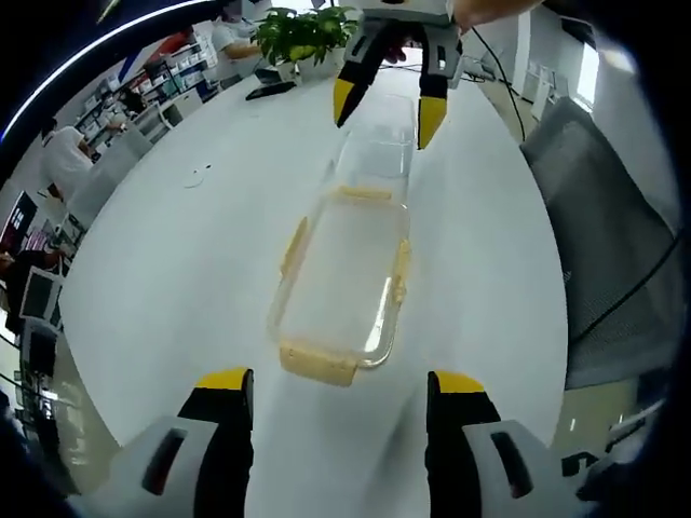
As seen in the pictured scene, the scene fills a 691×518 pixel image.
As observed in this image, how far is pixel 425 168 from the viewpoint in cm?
27.5

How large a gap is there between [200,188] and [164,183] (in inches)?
6.59

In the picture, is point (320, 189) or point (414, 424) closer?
point (414, 424)

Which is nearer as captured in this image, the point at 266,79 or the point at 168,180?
the point at 168,180

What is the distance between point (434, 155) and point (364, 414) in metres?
0.335

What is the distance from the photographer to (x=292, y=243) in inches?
7.85

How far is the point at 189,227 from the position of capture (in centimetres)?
28.0

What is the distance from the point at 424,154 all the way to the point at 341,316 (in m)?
0.261

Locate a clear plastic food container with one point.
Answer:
(341, 283)

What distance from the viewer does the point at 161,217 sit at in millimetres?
310

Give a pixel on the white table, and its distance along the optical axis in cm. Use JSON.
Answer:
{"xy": [183, 259], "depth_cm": 25.1}

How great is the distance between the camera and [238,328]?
19.8cm

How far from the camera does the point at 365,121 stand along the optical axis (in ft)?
1.179

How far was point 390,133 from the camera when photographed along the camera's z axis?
1.078 ft

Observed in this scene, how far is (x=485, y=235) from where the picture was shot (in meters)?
0.215

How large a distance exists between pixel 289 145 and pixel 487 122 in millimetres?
424

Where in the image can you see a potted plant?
(308,33)

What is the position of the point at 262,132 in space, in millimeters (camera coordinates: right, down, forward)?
(-162, -279, 390)

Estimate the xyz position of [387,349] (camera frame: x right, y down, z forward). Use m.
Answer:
(0.037, 0.066, 0.176)

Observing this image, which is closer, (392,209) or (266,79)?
(392,209)

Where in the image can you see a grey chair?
(605, 248)
